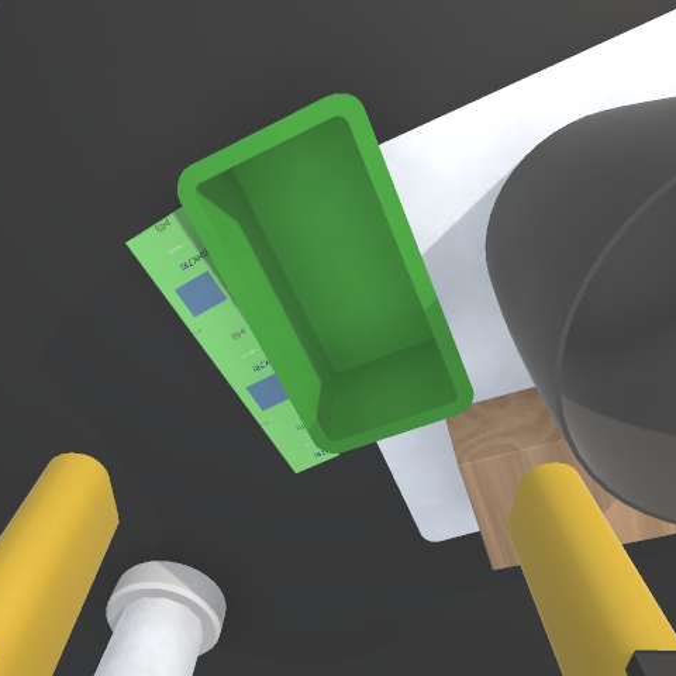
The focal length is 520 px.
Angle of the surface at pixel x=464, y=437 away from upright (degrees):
0
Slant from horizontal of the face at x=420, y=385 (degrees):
90
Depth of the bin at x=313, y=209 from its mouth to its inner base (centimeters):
6.8
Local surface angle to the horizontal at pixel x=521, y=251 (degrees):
87
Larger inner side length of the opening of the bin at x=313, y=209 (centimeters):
13.0
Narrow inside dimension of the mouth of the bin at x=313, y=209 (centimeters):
6.4
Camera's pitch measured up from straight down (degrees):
25
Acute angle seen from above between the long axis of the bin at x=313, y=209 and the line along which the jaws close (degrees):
64
